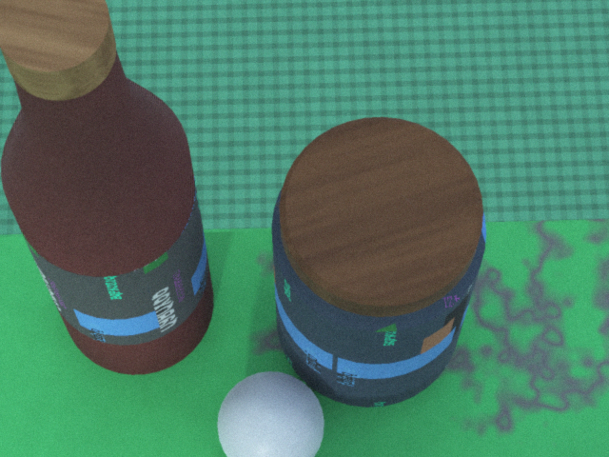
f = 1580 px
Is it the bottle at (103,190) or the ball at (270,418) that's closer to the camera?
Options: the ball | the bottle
the bottle
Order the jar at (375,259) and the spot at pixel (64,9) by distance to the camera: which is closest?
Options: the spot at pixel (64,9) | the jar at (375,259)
the spot at pixel (64,9)
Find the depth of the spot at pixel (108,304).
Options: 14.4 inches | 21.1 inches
21.1 inches
